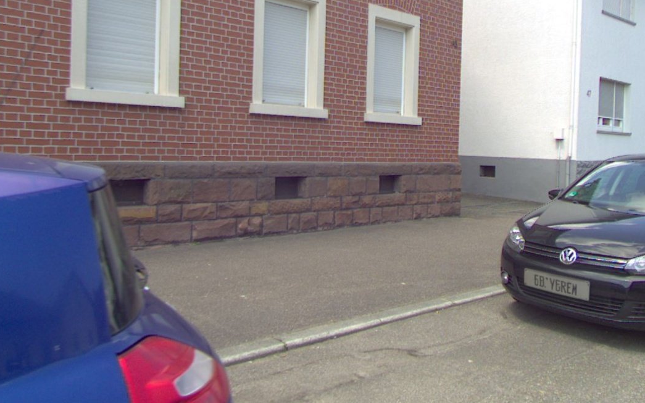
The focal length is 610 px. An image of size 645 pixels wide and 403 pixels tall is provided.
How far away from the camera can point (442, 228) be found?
32.9ft

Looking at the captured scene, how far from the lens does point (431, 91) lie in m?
11.0

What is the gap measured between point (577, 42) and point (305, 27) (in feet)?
29.4

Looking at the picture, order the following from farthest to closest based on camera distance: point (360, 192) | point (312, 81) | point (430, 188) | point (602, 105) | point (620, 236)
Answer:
point (602, 105), point (430, 188), point (360, 192), point (312, 81), point (620, 236)

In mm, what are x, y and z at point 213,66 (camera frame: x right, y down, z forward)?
(-1416, -1677, 7784)

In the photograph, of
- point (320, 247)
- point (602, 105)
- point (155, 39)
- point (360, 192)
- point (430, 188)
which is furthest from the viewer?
point (602, 105)

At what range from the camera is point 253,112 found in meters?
8.27

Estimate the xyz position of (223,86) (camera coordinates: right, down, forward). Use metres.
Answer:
(-1.29, -1.45, 7.90)

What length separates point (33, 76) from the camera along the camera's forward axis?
6247mm

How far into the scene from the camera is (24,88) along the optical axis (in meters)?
6.20

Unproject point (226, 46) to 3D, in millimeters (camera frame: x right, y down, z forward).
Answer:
(-1264, -1962, 7938)

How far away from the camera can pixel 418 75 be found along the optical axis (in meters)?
10.7

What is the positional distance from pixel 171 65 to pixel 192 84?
0.36 m

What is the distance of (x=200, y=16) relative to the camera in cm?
761

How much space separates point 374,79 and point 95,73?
15.4 feet

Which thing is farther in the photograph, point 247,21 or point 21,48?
point 247,21

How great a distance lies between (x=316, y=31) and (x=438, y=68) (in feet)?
10.0

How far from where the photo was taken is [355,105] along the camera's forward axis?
381 inches

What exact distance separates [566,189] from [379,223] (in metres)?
4.24

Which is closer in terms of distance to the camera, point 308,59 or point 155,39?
point 155,39

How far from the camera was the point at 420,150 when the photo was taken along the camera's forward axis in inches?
431

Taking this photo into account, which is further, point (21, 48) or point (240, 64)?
point (240, 64)

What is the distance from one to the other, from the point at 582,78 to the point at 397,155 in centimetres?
722
